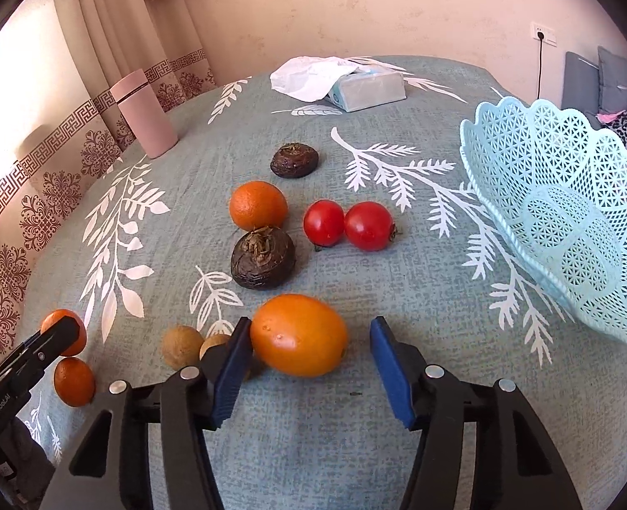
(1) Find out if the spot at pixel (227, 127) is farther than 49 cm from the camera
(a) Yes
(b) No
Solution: b
